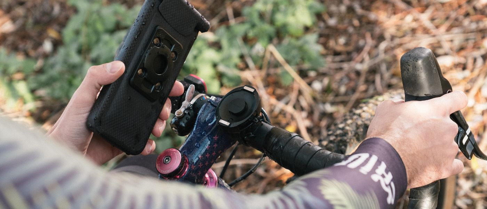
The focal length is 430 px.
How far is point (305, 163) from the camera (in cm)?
41.1
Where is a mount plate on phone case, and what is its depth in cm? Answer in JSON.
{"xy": [156, 66], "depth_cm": 45.8}
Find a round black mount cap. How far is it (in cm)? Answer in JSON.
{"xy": [238, 108], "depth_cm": 42.2}
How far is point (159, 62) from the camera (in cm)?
46.0
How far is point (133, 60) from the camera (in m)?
0.44
